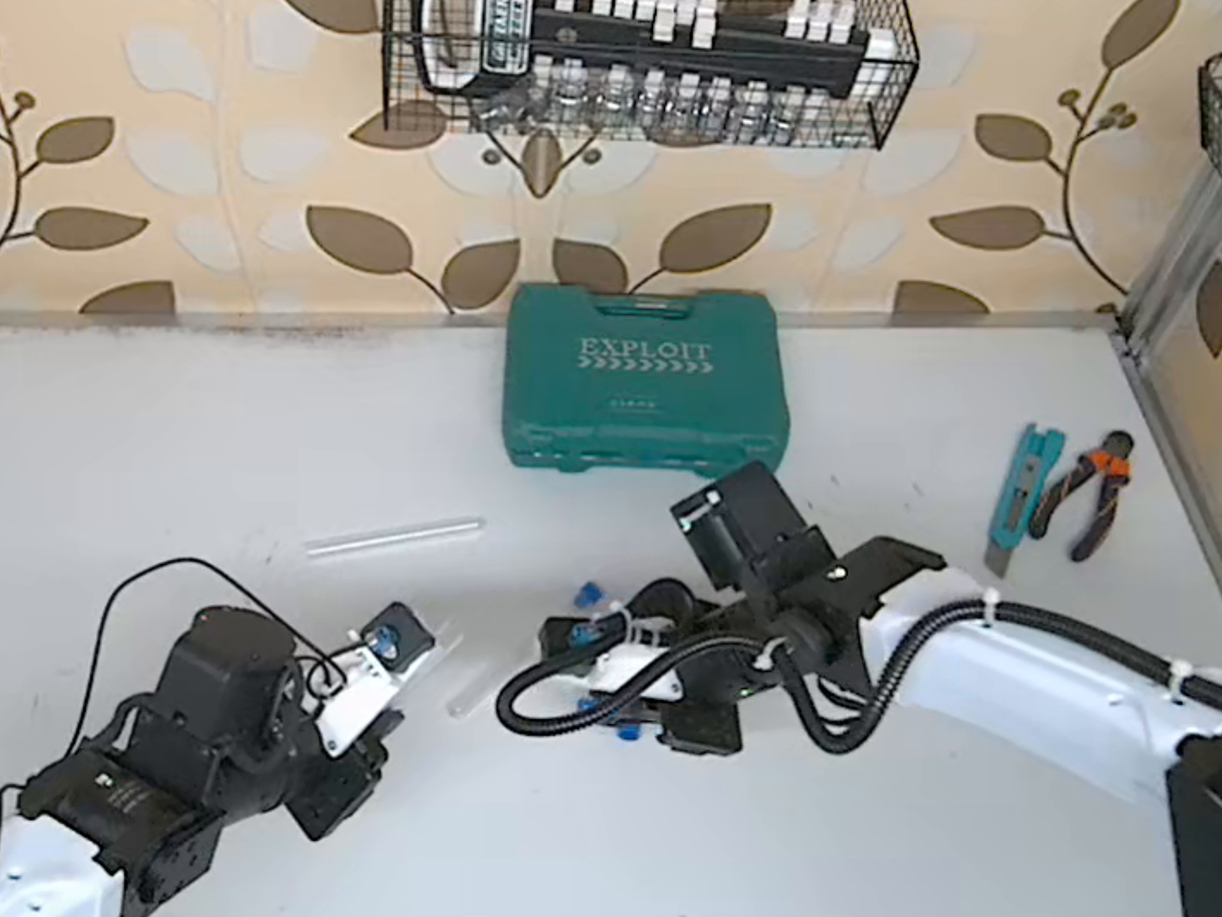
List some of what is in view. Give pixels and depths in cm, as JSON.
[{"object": "green plastic tool case", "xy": [716, 402], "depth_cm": 111.0}, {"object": "teal utility knife", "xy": [1038, 452], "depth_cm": 111.7}]
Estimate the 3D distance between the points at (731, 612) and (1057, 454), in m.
0.514
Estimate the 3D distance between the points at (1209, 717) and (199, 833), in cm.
44.6
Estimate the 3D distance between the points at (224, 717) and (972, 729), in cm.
36.4
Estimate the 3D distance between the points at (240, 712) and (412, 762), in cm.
37.1
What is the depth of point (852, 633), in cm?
64.3
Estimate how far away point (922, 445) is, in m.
1.133
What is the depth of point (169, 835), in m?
0.603
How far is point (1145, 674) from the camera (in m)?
0.526
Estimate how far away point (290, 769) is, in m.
0.714
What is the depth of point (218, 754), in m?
0.636
